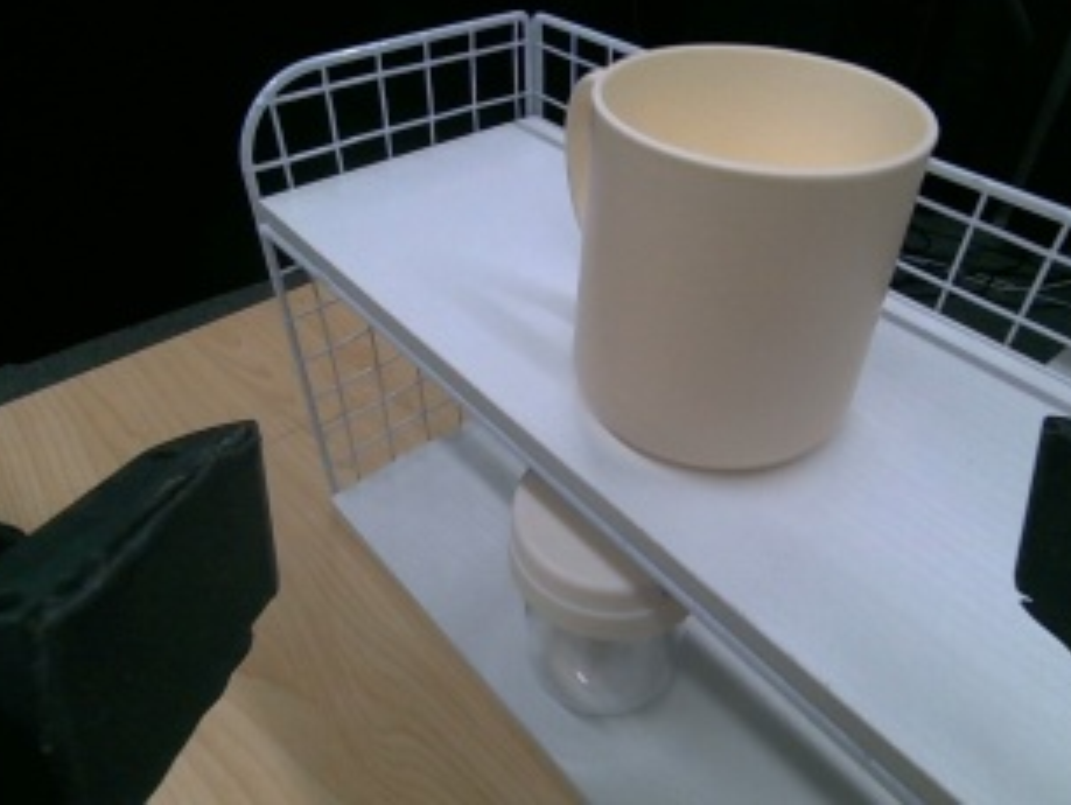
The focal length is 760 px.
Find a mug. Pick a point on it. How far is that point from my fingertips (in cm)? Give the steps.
Where the fingertips would meet: at (635, 443), depth: about 11.2 cm
Mug: at (736, 257), depth: about 16.4 cm
Forward = object depth - fingertip depth = 16.4 - 11.2 = 5.2 cm
Right of the fingertips: about 2.6 cm
Down from the fingertips: about -3.6 cm
Distance = sqrt(forward^2 + right^2 + down^2) = sqrt(5.2^2 + 2.6^2 + (-3.6)^2) = 6.8 cm
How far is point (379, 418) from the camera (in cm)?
51.3
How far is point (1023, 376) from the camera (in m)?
0.25
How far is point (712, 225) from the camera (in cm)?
16.1
